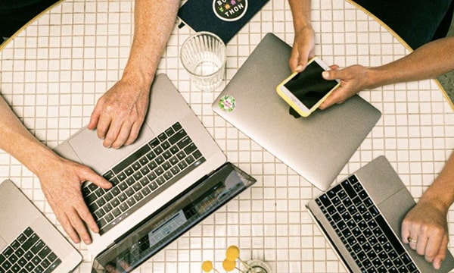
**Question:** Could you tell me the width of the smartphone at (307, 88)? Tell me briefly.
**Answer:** A gripper closing on the smartphone at (307, 88) needs an opening of about 0.3 ft.

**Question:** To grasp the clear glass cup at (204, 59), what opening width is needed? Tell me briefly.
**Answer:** For the clear glass cup at (204, 59), the width is 0.3 ft.

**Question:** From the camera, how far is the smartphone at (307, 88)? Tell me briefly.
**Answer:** The smartphone at (307, 88) sits 4.8 ft from the camera.

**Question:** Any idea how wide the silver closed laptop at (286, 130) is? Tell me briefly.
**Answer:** The silver closed laptop at (286, 130) is roughly 1.0 ft across.

